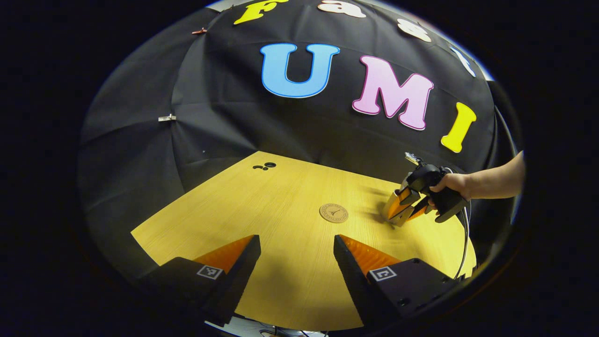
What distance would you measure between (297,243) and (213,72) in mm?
883

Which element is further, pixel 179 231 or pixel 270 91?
pixel 270 91

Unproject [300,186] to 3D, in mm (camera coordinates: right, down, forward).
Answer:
(4, 60, 538)

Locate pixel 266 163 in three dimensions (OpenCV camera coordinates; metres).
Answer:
(-0.152, -0.046, 0.684)

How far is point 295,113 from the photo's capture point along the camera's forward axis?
0.61 metres

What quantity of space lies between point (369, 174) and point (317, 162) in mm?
280

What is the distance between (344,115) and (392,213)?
462 millimetres

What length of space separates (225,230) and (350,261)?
302 millimetres

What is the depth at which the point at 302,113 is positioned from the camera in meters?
0.61

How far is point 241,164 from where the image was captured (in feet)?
2.09

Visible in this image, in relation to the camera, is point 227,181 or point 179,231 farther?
point 227,181

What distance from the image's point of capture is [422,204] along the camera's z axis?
31.4 centimetres

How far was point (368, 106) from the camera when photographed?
1.669 ft

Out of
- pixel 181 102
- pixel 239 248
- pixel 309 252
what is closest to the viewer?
pixel 239 248

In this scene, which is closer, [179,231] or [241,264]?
[241,264]

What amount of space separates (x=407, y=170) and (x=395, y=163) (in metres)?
0.09

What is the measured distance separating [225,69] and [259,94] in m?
0.27

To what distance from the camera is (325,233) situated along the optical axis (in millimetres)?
344

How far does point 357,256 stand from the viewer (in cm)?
10.1

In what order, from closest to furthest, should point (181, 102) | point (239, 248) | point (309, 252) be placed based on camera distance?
1. point (239, 248)
2. point (309, 252)
3. point (181, 102)

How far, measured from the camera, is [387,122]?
53.0cm

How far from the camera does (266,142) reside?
0.75 m

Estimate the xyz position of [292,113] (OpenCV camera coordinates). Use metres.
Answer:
(-0.028, -0.295, 0.611)
